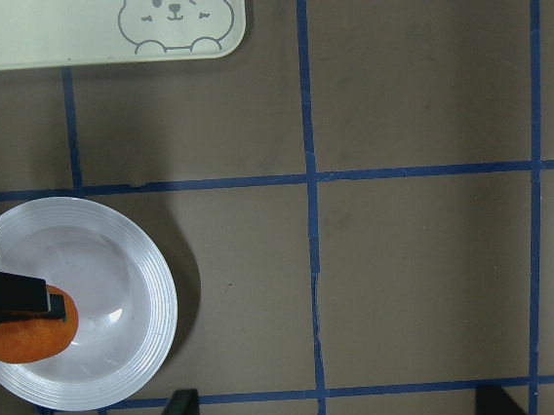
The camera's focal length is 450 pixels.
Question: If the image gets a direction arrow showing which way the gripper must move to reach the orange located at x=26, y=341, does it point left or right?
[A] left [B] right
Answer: A

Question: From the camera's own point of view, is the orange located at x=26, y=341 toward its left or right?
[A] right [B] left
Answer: B

